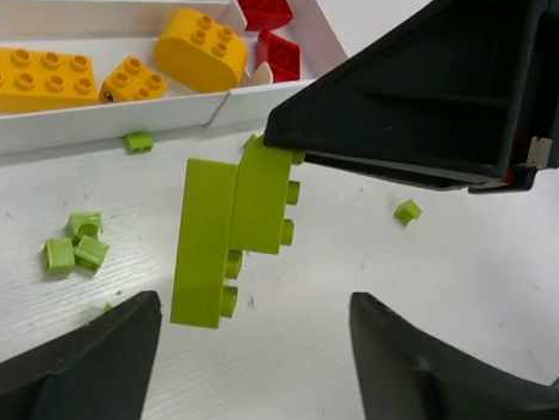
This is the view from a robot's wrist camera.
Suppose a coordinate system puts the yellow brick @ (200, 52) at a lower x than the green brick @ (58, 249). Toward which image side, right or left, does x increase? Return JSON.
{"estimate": "left"}
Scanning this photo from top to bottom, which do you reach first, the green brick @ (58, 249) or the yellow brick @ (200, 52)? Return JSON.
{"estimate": "the yellow brick"}
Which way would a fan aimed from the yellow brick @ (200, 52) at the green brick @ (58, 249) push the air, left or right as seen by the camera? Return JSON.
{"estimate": "left"}
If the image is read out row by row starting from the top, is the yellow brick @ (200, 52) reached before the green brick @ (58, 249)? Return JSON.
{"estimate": "yes"}
